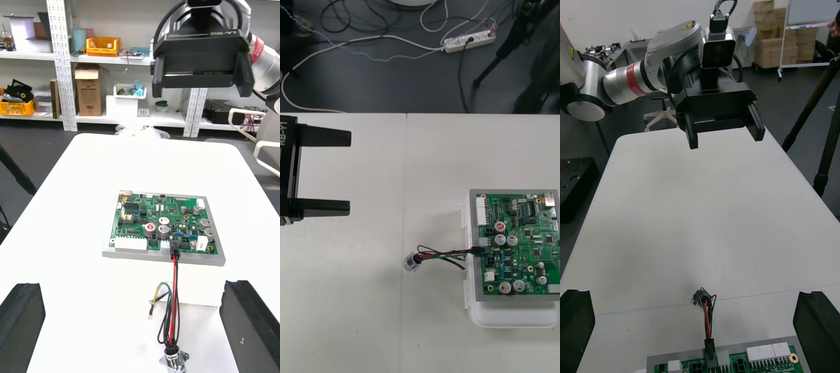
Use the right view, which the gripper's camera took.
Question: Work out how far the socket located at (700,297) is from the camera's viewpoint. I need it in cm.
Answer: 40.6 centimetres

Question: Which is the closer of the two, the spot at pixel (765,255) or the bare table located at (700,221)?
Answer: the spot at pixel (765,255)

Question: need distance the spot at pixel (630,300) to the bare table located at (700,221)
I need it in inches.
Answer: 10.6 inches

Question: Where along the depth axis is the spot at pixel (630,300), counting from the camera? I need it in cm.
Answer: 49.3 centimetres

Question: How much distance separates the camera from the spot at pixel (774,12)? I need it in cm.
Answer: 379.9 centimetres

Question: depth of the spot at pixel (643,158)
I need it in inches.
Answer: 38.6 inches

